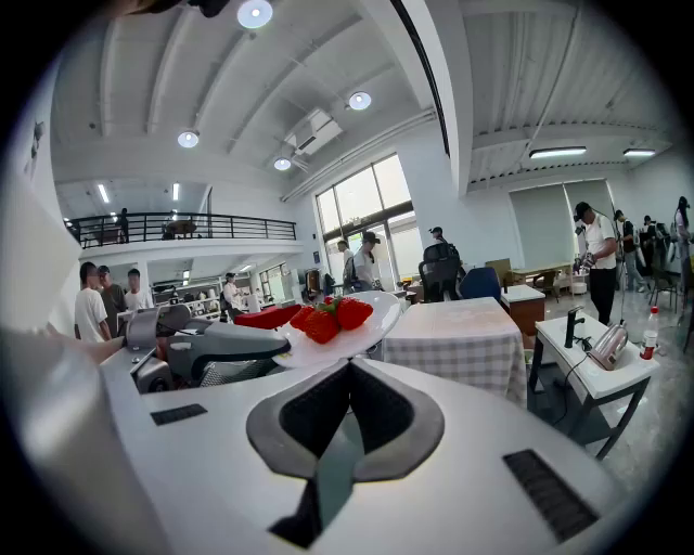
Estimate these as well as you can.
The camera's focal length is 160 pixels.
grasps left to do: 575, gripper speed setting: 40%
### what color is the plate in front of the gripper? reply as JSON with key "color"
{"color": "white"}

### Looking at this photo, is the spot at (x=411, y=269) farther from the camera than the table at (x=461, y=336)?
Yes

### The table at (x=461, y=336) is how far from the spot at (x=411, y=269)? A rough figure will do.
14 ft

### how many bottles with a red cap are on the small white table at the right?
There is one.

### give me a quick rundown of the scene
A gripper is in the foreground, with a white plate holding red strawberry-like items just beyond its jaws. Behind it is a big, bright room with tables, a railed upper level and tall windows. Several people are standing around, some of them wearing caps.

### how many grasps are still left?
575 grasps

